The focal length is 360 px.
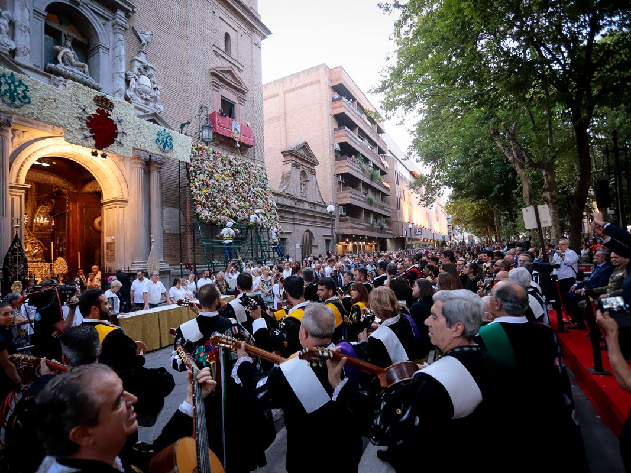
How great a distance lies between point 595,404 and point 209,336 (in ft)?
17.1

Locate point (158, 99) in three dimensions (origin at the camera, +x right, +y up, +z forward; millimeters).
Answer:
(-6651, 5835, 15213)

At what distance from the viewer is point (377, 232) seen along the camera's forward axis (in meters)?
43.1

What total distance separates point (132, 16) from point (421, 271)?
15.7 meters

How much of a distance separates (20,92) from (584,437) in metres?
13.7

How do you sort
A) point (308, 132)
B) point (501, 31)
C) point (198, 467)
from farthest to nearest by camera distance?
point (308, 132) > point (501, 31) > point (198, 467)

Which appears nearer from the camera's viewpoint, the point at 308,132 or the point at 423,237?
the point at 308,132

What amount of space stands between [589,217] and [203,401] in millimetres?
44560

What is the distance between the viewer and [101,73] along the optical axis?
1333 cm

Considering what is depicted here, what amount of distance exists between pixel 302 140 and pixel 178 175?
21357mm

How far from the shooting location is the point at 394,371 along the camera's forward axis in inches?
99.0

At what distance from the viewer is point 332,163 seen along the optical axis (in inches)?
1365

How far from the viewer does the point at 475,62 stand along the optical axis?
927 centimetres

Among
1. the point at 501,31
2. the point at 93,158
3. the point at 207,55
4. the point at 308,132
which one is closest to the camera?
the point at 501,31

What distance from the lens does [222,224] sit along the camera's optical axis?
1699 centimetres

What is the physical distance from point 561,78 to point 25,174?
15019mm

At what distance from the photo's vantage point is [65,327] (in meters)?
4.87

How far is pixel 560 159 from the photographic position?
1801 cm

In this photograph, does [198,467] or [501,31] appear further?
[501,31]

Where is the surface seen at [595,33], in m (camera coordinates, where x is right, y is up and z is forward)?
(5.93, 4.29, 7.69)

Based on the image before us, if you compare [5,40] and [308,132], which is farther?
[308,132]

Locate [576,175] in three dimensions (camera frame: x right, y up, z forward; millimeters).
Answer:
(18002, 4180, 25036)

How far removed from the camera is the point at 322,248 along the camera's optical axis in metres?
29.3
